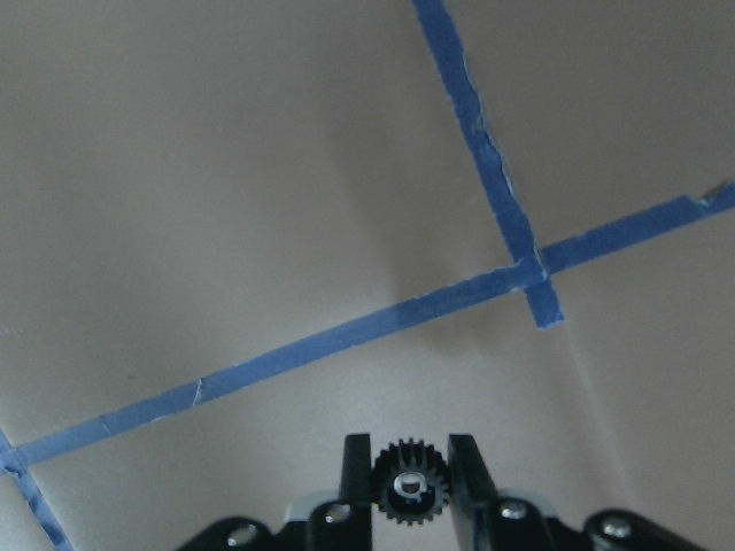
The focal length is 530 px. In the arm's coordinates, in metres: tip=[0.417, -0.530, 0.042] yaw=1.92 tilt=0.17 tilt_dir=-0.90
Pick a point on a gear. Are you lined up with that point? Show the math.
Gear: pixel (409, 481)
Where the gripper would land: (409, 467)
Offset right in the picture ≈ 0.001 m
Offset up in the picture ≈ 0.003 m
Picture right, in the arm's axes = (cos(yaw), sin(yaw)) = (cos(1.92), sin(1.92)) = (-0.342, 0.940)
Picture up, in the arm's axes = (-sin(yaw), cos(yaw)) = (-0.940, -0.342)
Move = offset right × picture right + offset up × picture up = 0.001 × (-0.342, 0.940) + 0.003 × (-0.940, -0.342) = (-0.003, 0.000) m
Target = tip + move = (0.417, -0.530) + (-0.003, 0.000) = (0.414, -0.530) m
Distance to move = √((-0.003)² + 0.000²) = 0.003 m
Lined up (within 0.02 m)? 0.003 < 0.02, so yes
